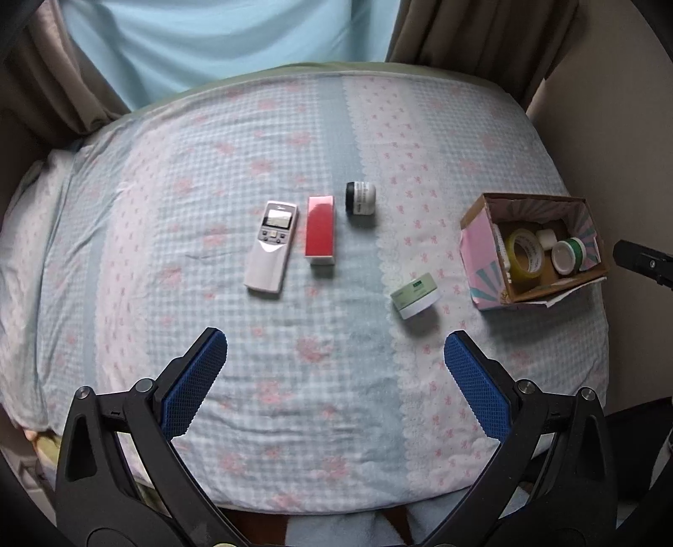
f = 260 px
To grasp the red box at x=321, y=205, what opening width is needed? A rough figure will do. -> 5 cm
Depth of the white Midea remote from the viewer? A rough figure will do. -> 42 cm
